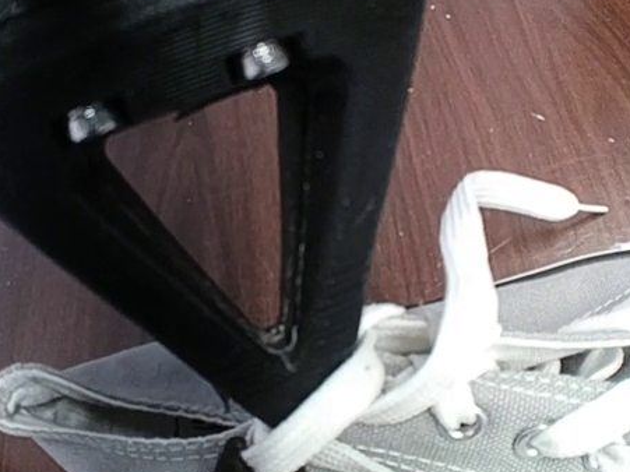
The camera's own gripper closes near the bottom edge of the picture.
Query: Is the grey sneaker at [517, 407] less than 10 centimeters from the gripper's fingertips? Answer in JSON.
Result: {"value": true}
